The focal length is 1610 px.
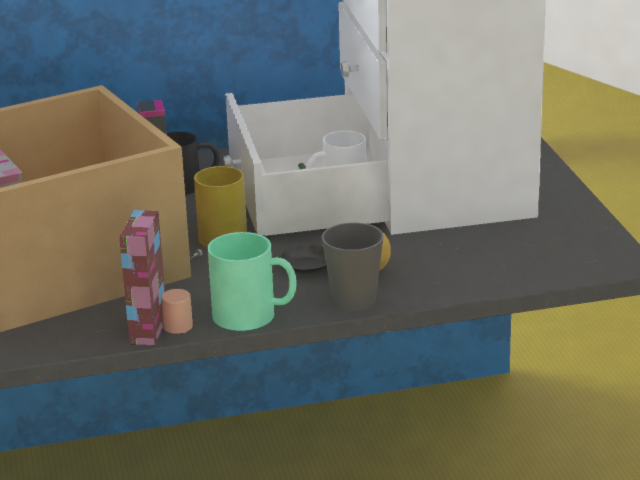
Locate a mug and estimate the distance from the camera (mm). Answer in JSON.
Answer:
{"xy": [219, 202], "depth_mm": 2544}

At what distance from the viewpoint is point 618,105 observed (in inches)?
182.33

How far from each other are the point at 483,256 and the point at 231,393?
0.865 m

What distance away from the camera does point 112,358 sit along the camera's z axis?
2302mm

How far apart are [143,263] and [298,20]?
80.7 cm

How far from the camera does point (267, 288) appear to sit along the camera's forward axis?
234.3cm

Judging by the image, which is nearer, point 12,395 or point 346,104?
point 346,104

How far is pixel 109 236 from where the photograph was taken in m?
2.398

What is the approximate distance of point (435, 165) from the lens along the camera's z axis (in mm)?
2570

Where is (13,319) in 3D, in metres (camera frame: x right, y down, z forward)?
(-0.450, 0.117, 2.370)

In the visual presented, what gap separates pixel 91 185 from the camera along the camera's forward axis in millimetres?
2349

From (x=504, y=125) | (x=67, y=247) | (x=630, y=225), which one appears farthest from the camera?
(x=630, y=225)

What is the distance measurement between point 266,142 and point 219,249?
0.503m

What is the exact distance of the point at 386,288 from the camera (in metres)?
2.450

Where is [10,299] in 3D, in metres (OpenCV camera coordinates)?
(-0.452, 0.087, 2.355)

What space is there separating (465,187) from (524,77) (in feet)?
0.664

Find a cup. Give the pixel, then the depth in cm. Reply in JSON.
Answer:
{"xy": [353, 264], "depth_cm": 234.3}

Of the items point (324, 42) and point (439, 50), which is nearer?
point (439, 50)

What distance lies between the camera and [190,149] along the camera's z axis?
2738 mm
